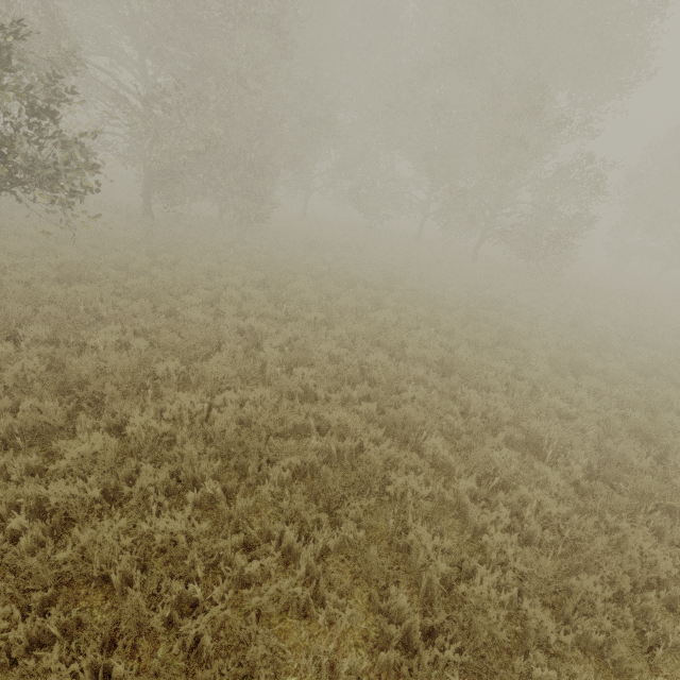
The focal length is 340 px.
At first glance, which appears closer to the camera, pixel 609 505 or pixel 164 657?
pixel 164 657

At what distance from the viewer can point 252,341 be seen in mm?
8234

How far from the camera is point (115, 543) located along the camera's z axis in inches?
130

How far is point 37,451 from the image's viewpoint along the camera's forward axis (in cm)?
441

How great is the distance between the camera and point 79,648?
115 inches

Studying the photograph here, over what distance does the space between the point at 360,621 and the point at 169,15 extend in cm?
2138

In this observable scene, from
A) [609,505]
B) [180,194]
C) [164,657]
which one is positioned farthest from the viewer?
[180,194]

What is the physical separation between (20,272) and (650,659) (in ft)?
46.9

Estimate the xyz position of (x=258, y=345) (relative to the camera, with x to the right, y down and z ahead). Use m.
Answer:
(-1.99, 0.14, 8.34)

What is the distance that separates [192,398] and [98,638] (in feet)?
9.87

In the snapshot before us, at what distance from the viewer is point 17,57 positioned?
23.8ft

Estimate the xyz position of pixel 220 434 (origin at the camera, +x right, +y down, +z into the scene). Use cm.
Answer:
(-185, 146, 527)

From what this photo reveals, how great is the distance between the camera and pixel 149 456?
15.5 feet

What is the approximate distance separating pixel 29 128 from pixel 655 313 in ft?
74.2

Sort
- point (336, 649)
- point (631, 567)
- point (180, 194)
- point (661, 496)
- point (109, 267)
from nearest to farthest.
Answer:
point (336, 649), point (631, 567), point (661, 496), point (109, 267), point (180, 194)

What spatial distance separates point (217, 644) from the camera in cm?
295

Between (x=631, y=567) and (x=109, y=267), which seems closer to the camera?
(x=631, y=567)

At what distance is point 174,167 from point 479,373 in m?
18.8

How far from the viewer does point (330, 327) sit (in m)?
9.71

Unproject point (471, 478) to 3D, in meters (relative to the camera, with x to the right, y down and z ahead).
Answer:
(1.91, 2.02, 4.95)

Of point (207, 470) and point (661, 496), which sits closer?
point (207, 470)

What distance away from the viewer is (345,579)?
3740 mm
